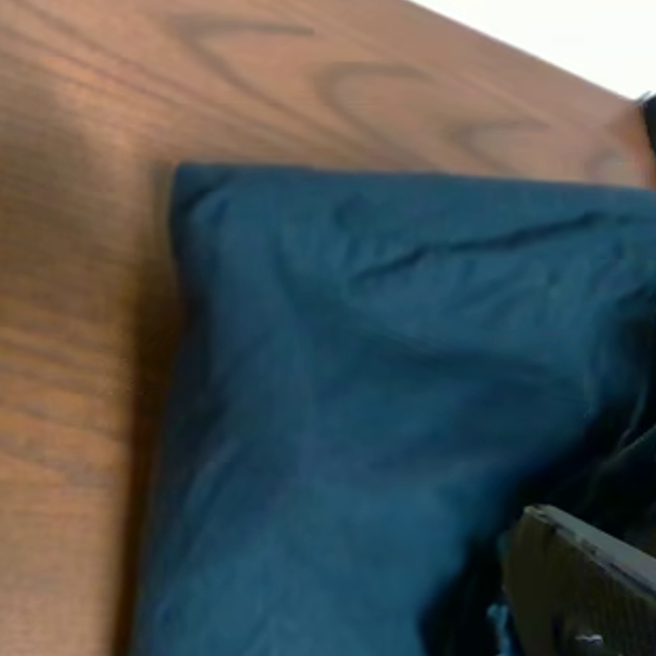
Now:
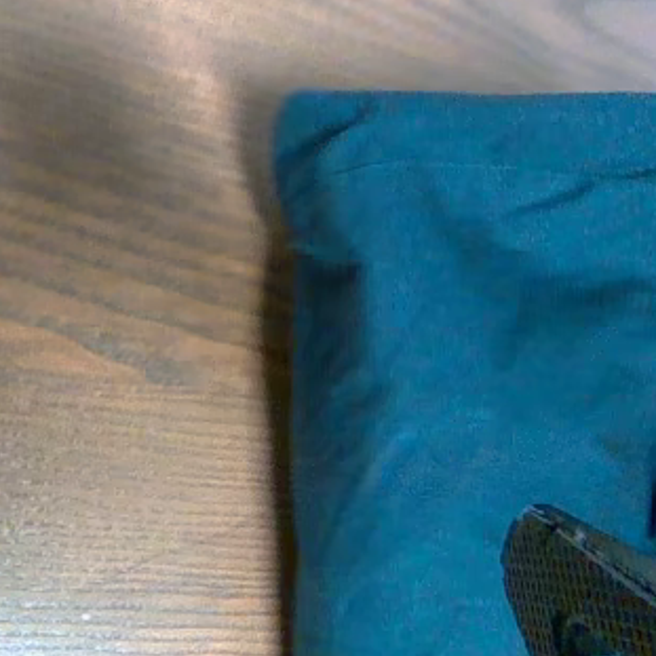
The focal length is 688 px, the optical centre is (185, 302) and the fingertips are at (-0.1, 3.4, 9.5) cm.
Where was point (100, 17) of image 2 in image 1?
[34, 147]
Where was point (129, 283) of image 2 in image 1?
[54, 393]
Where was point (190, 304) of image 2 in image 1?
[111, 412]
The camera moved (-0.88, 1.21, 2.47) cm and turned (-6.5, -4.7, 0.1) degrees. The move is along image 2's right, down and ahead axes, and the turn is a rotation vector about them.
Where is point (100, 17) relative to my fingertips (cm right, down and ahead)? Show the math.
Match in image 1: (34, 147)
Lens distortion: small
Without the rotation = (34, 147) rotated by (6.5, 4.7, -0.1) degrees = (88, 66)
Disparity in y = 66 - 17 = 49 px
Pixels from centre = 66 - 302 = -236 px
Depth = (focal length * move down - pixels from centre * move ahead) / disparity = (688 * 1.21 - (-236) * 2.47) / 49 = (832.48 - (-582.92)) / 49 = 1415.4 / 49 = 28.9 cm
Right of the camera = (x - centre x) * depth / focal length = (100 - 185) * 28.9 / 688 = -3.6 cm
Down from the camera = (y - centre y) * depth / focal length = (17 - 302) * 28.9 / 688 = -12.0 cm
From the fingertips = (right, down, depth) - fingertips = (-3.6, -12.0, 28.9) - (-0.1, 3.4, 9.5) = (-3.5, -15.4, 19.4) cm
Between the fingers? no
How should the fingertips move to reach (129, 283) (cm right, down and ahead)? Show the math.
Match in image 1: (54, 393)
Lens distortion: small
Without the rotation = (54, 393) rotated by (6.5, 4.7, -0.1) degrees = (113, 314)
Disparity in y = 314 - 283 = 31 px
Pixels from centre = 314 - 302 = 12 px
Depth = (focal length * move down - pixels from centre * move ahead) / disparity = (688 * 1.21 - 12 * 2.47) / 31 = (832.48 - 29.64) / 31 = 802.84 / 31 = 25.9 cm
Right of the camera = (x - centre x) * depth / focal length = (129 - 185) * 25.9 / 688 = -2.1 cm
Down from the camera = (y - centre y) * depth / focal length = (283 - 302) * 25.9 / 688 = -0.7 cm
From the fingertips = (right, down, depth) - fingertips = (-2.1, -0.7, 25.9) - (-0.1, 3.4, 9.5) = (-2.0, -4.1, 16.4) cm
Between the fingers? no
